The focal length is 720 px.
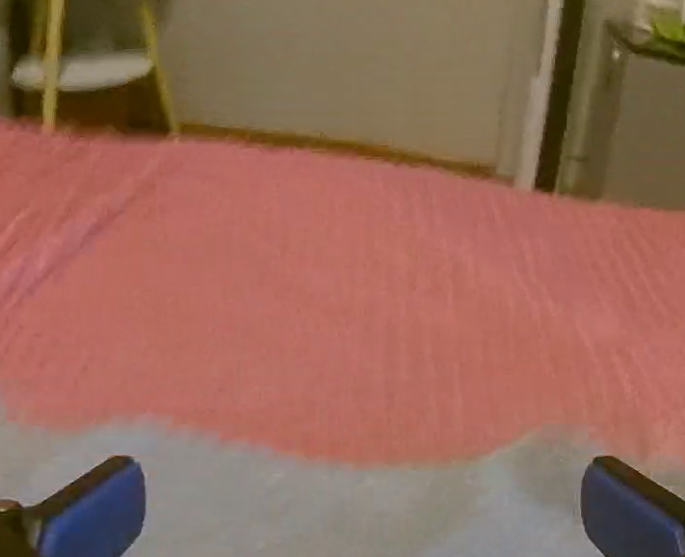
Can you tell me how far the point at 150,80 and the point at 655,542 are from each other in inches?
78.26

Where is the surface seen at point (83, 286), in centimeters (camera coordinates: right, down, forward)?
(-16.0, 0.5, 42.6)

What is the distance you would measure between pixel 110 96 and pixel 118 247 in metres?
1.533

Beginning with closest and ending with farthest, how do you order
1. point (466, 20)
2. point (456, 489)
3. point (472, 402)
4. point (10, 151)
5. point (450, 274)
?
point (456, 489) → point (472, 402) → point (450, 274) → point (10, 151) → point (466, 20)

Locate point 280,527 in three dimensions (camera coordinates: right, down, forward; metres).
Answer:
(-0.025, 0.100, 0.277)

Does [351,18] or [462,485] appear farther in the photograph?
[351,18]

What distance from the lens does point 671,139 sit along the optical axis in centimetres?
133.1

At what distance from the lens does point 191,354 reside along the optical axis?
377mm

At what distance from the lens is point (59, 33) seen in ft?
5.055

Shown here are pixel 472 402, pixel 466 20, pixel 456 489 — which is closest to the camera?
pixel 456 489

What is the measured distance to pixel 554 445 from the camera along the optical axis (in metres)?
0.297

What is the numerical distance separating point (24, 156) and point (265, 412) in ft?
1.271

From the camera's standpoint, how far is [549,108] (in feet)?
4.947

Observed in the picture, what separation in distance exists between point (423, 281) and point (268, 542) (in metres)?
0.220

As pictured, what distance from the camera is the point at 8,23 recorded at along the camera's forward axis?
5.935 feet

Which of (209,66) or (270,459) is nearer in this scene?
(270,459)

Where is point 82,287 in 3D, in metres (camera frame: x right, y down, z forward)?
(-0.160, 0.005, 0.423)

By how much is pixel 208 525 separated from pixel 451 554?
0.098m

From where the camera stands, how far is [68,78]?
5.472 feet

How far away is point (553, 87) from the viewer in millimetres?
1484

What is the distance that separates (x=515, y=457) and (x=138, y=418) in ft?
0.577

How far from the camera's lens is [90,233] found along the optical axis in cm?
48.1

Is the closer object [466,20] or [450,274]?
[450,274]
